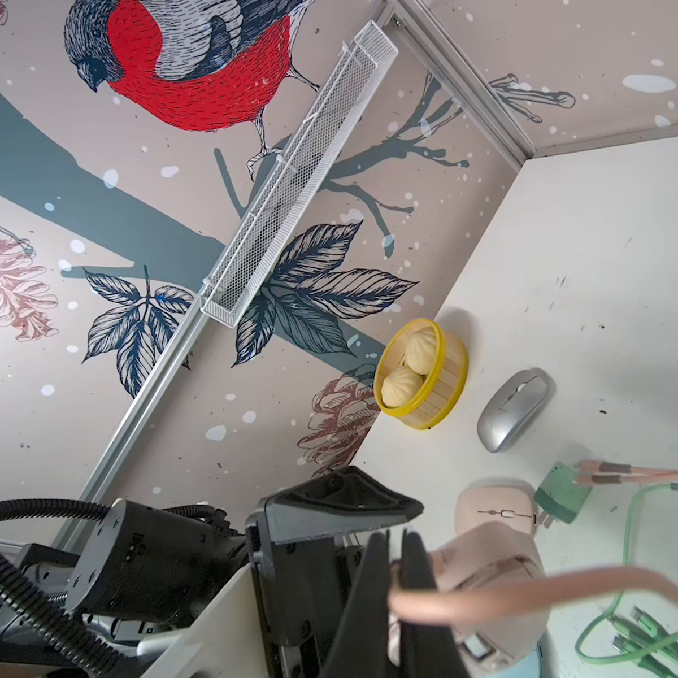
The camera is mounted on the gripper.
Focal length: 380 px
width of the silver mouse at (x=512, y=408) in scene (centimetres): 5.2
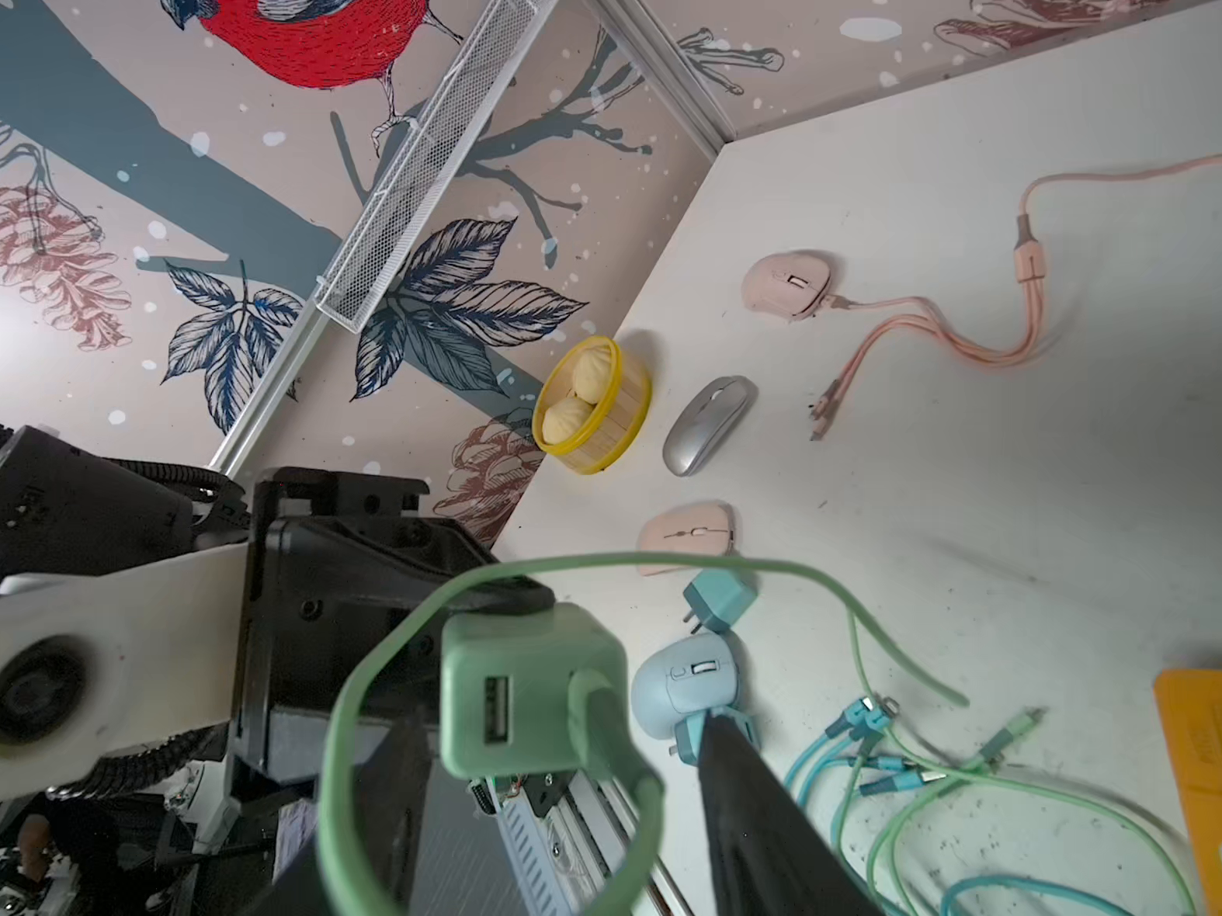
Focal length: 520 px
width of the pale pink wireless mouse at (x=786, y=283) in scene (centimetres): 8.4
